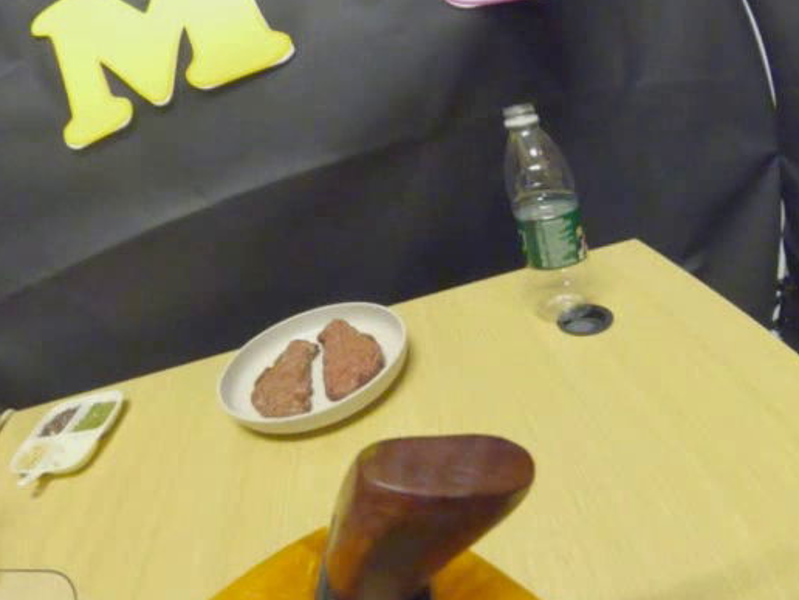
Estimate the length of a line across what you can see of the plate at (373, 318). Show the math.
Actual size ≈ 20.0 cm
Edges: (218, 397), (406, 343)
Size in the image = sqrt((406 - 218)^2 + (397 - 343)^2) = 196 px
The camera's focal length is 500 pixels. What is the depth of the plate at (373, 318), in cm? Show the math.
Distance = focal length * actual size / size in the image = 500 * 20.0 / 196 = 51.0 cm
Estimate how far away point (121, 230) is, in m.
0.64
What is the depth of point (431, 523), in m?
0.07
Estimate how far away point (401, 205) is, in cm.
63.4
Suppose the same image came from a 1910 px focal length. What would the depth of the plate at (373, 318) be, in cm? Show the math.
Distance = focal length * actual size / size in the image = 1910 * 20.0 / 196 = 194.9 cm
